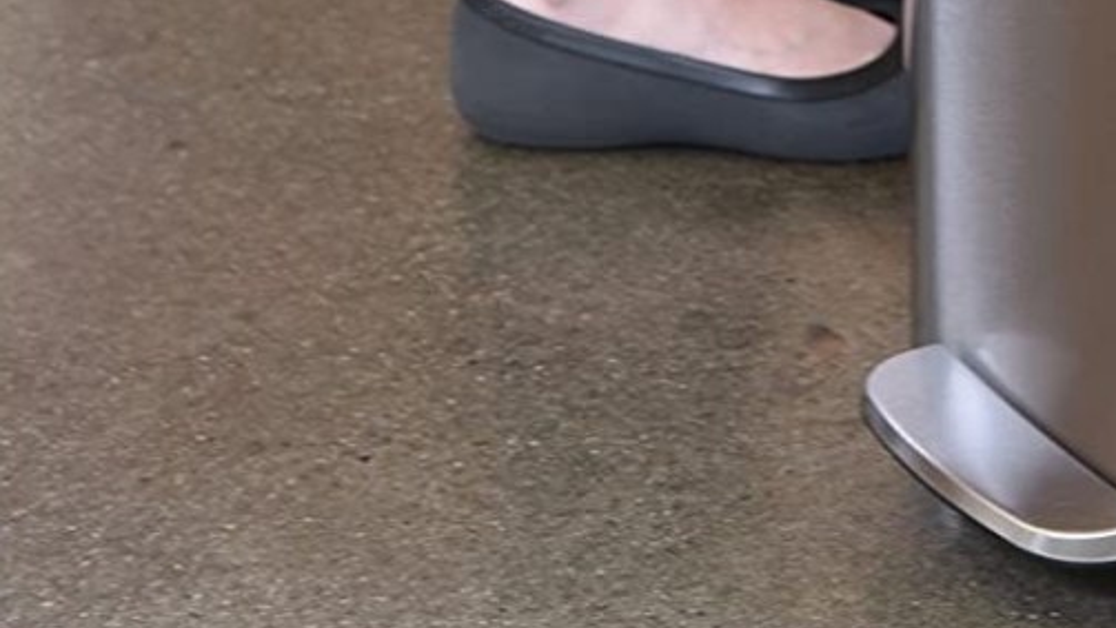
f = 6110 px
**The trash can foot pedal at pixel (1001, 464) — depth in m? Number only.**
2.66

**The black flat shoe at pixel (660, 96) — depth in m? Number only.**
3.04

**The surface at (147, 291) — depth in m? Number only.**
2.93

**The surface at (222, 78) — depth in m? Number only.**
3.15

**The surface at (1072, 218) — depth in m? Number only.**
2.61

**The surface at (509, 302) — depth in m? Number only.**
2.92

